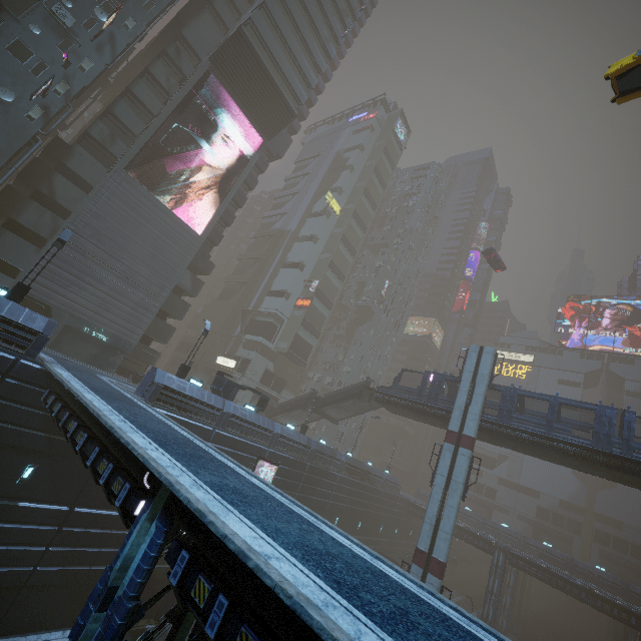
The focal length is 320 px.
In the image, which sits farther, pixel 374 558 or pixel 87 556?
pixel 87 556

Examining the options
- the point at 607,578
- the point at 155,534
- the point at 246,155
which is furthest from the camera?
the point at 607,578

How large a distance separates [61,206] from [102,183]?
14.8 feet

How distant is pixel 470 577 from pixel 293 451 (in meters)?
81.3

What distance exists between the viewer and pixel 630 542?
61.9 m

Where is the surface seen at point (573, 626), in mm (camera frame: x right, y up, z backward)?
(60561, -73272, -76750)

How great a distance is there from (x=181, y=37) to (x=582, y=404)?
162 feet

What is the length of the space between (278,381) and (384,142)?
5285 centimetres

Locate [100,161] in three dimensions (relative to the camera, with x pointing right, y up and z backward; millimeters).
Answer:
(-19646, 14186, -28641)

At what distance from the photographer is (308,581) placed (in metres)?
4.93

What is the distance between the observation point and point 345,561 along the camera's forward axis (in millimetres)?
6613

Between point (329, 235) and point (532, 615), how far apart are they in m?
91.2

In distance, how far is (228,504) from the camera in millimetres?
6902

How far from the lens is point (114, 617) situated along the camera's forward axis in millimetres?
6406

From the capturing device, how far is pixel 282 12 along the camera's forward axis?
3434 centimetres

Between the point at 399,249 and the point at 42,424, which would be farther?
the point at 399,249

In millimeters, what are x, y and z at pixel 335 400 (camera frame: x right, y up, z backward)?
(1652, -9060, -36469)

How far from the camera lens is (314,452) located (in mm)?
32375

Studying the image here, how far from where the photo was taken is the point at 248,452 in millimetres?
25516

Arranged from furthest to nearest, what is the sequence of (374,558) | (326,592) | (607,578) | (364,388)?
(607,578) → (364,388) → (374,558) → (326,592)

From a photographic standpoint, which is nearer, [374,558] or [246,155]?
[374,558]

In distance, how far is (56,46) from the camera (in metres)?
24.4

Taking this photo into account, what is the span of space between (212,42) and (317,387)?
54.7 m
